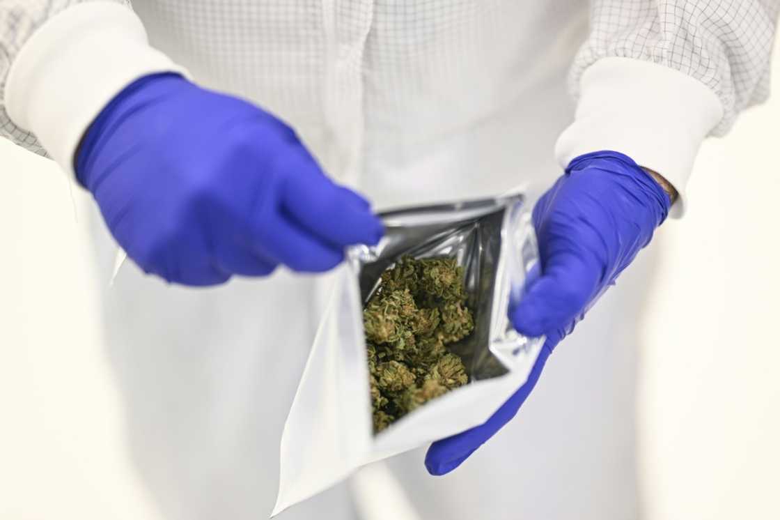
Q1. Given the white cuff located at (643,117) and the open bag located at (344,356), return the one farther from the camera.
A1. The white cuff.

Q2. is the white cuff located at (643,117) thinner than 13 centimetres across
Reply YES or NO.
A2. YES.

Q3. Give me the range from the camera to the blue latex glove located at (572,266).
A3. 53.4 centimetres.

